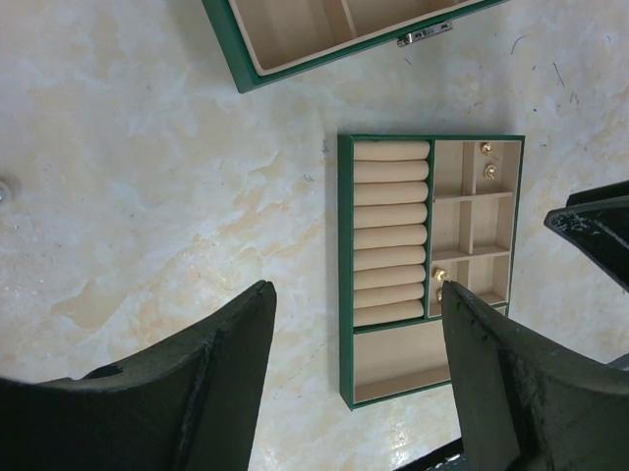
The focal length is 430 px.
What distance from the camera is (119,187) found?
277 mm

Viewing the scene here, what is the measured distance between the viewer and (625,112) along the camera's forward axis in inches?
15.25

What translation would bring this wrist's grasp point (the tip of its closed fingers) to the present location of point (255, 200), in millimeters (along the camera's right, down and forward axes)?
(-56, -44, 155)

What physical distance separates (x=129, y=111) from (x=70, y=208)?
69mm

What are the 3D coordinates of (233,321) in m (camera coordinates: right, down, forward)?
(-0.019, 0.021, 0.105)

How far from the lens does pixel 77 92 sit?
0.260 meters

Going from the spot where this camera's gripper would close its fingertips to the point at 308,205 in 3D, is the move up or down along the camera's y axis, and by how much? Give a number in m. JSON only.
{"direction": "up", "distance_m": 0.041}

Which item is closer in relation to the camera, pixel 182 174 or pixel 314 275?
pixel 182 174

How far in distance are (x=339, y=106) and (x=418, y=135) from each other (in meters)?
0.061

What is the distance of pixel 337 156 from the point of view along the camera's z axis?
1.027 feet

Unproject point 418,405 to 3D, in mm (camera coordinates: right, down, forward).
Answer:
(98, 160, 390)

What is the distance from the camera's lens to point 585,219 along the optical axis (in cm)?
26.4

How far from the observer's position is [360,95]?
308 millimetres

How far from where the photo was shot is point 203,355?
0.085 metres

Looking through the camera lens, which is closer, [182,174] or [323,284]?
[182,174]

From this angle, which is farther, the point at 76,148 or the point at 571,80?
the point at 571,80

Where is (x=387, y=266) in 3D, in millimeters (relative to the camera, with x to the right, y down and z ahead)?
(57, 24, 325)

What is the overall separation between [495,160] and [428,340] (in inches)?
6.63

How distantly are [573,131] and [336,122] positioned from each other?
0.236 m

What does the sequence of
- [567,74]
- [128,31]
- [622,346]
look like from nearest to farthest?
[128,31] < [567,74] < [622,346]

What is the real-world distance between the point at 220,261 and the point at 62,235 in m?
0.096

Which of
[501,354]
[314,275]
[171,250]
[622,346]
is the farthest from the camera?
[622,346]

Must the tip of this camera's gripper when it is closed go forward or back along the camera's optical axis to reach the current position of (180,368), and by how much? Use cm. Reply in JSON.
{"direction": "back", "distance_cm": 7.1}

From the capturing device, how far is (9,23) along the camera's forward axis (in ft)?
0.802

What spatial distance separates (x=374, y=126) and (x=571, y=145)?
20.5cm

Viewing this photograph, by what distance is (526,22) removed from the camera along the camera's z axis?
13.15 inches

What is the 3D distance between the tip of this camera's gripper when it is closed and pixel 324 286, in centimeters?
18.7
